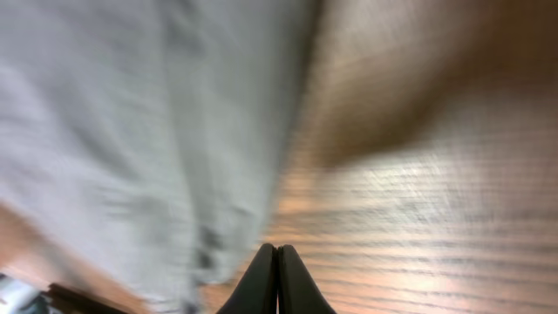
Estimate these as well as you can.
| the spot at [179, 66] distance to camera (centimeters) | 11.2 |
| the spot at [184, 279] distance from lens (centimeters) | 22.2 |
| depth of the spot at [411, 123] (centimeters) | 8.5 |
